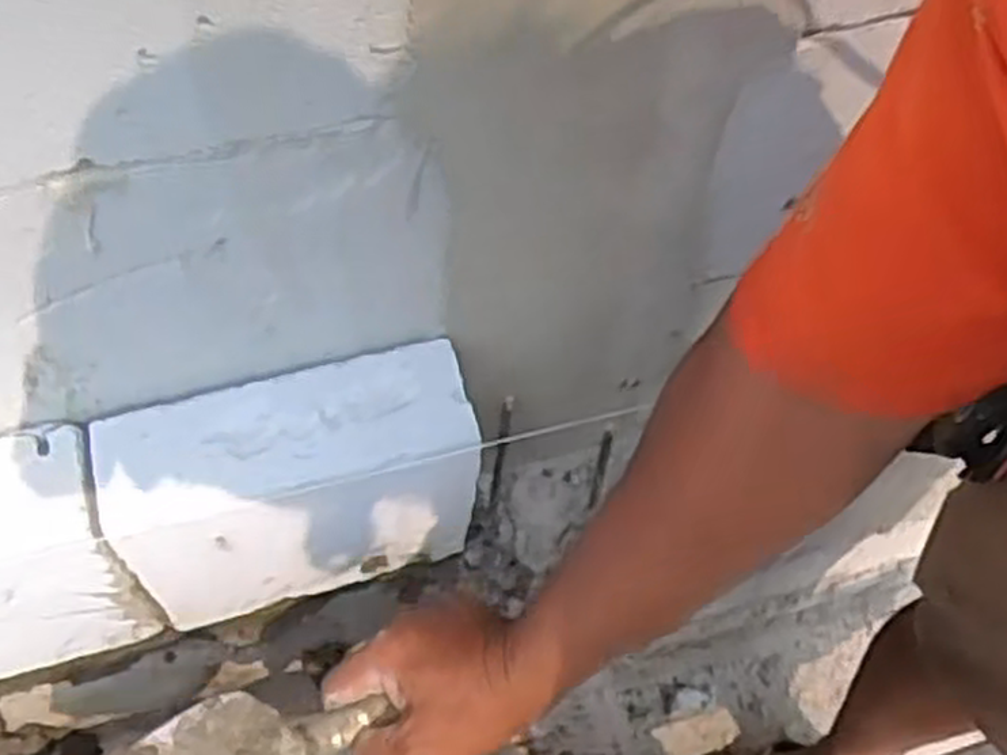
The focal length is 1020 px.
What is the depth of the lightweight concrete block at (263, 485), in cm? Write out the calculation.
Opposite edges: (102, 535), (481, 439)
Real size ≈ 25.9 cm
Size in pixels = √((481 - 102)² + (535 - 439)²) = 391 px
Distance = focal length · real size / size in pixels = 1020 · 25.9 / 391 = 67.6 cm
